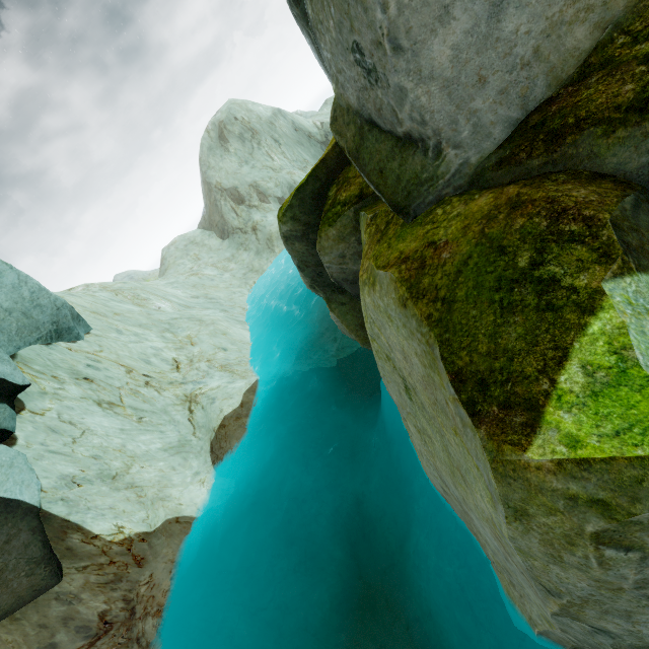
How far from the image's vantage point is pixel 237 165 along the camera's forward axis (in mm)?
35812

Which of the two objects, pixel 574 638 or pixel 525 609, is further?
pixel 525 609

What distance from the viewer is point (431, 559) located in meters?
9.20

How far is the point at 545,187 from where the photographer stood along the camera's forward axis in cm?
285

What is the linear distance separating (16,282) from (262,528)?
15092mm

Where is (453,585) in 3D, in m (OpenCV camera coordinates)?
(3.37, 6.80, 8.45)

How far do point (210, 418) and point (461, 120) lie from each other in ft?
51.7

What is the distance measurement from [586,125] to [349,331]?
860cm

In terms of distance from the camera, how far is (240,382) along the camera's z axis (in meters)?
17.4

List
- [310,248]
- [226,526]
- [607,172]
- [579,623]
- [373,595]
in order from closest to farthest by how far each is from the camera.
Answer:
1. [607,172]
2. [579,623]
3. [310,248]
4. [373,595]
5. [226,526]

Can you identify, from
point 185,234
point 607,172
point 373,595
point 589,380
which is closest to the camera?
point 589,380

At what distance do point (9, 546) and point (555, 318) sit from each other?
1571 centimetres

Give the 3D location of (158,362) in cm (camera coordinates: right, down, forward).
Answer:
(-915, 210, 1791)

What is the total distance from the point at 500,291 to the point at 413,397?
8.54 feet

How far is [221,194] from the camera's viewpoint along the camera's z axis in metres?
35.2

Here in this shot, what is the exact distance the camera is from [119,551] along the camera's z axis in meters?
12.1

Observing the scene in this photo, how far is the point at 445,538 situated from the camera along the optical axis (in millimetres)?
8867

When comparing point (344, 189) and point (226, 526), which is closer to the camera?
point (344, 189)

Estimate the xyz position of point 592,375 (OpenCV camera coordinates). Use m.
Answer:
(1.88, 0.36, 2.28)

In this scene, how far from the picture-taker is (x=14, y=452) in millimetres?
12375

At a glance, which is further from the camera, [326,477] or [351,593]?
[326,477]

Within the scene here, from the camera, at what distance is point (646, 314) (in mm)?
2260

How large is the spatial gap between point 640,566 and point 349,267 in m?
6.07
